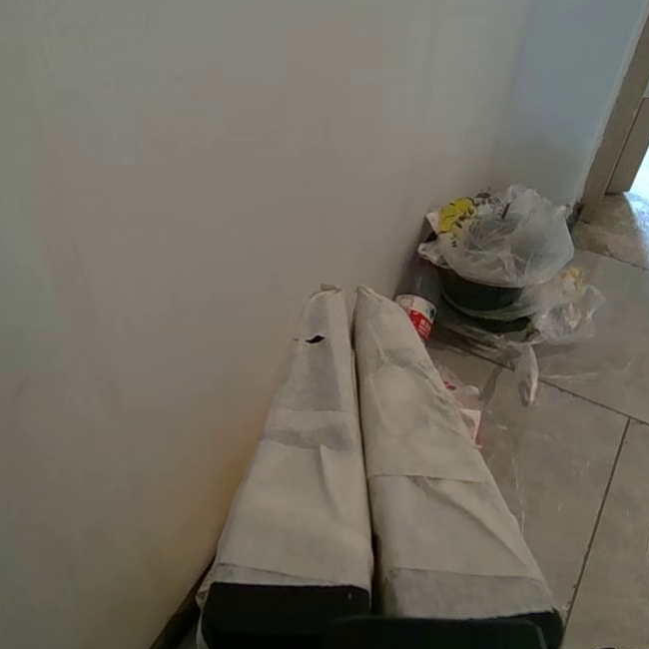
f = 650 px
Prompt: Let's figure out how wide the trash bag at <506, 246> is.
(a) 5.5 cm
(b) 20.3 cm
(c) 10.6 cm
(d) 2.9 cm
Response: (b) 20.3 cm

